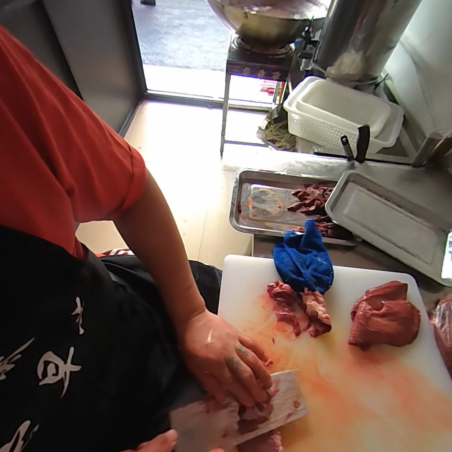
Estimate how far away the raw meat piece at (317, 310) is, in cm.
45.0
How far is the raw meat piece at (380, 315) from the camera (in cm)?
45.9
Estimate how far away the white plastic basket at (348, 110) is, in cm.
92.2
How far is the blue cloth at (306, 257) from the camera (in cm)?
51.8
